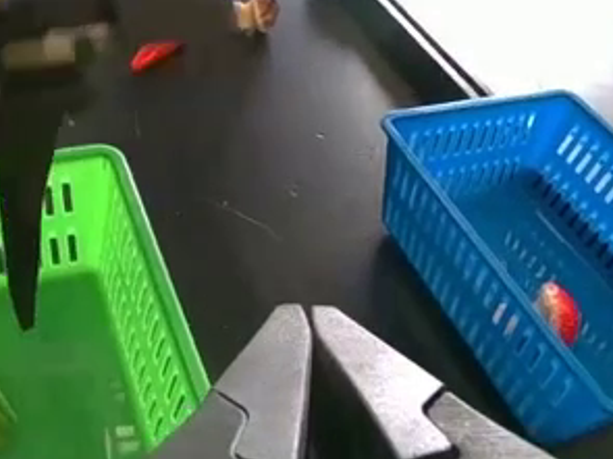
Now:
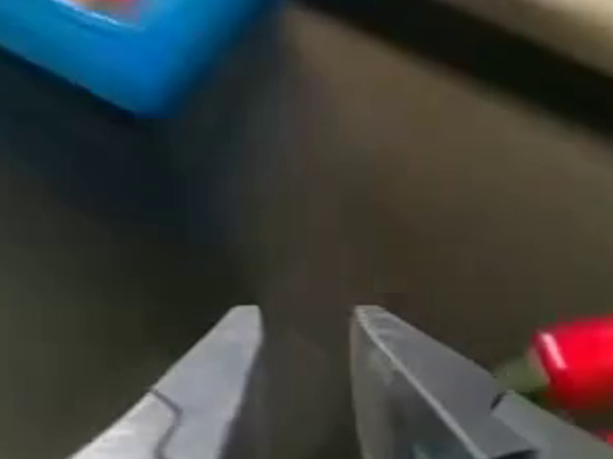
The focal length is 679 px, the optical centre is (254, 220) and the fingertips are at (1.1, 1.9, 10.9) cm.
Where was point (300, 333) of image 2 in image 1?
out of view
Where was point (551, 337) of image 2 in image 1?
out of view
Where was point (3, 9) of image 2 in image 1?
[481, 295]
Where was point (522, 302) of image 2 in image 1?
out of view
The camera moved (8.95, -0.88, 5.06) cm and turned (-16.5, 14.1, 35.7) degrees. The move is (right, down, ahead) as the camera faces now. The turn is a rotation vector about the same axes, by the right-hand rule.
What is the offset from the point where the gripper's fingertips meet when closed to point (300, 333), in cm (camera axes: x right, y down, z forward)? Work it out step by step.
Same point in image 1: out of view, so can't triangulate
Depth ≈ 20.0 cm
Right of the camera = (x - centre x) · depth / focal length = (300 - 254) · 20.0 / 679 = 1.4 cm
Down from the camera = (y - centre y) · depth / focal length = (333 - 220) · 20.0 / 679 = 3.3 cm
Offset = (right, down, depth) - fingertips = (1.4, 3.3, 20.0) - (1.1, 1.9, 10.9) = (0.3, 1.4, 9.1) cm
Between the fingers? no
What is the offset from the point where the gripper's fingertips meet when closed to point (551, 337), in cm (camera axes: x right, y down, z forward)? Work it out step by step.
Same point in image 1: out of view, so can't triangulate
Depth ≈ 18.7 cm
Right of the camera = (x - centre x) · depth / focal length = (551 - 254) · 18.7 / 679 = 8.2 cm
Down from the camera = (y - centre y) · depth / focal length = (337 - 220) · 18.7 / 679 = 3.2 cm
Offset = (right, down, depth) - fingertips = (8.2, 3.2, 18.7) - (1.1, 1.9, 10.9) = (7.1, 1.3, 7.8) cm
Between the fingers? no
